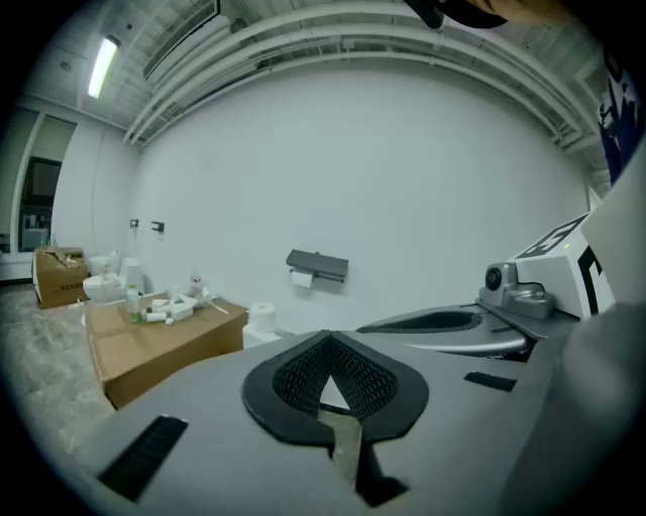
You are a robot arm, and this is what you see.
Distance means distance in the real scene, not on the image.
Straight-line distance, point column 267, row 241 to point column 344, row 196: 477 millimeters.
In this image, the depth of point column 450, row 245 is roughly 629 millimeters.
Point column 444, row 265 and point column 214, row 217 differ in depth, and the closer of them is point column 444, row 265.
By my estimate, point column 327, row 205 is 736 millimeters from the camera.
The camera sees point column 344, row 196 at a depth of 715 millimeters.
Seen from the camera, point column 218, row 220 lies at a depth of 900 millimeters.
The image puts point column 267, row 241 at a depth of 817 millimeters.
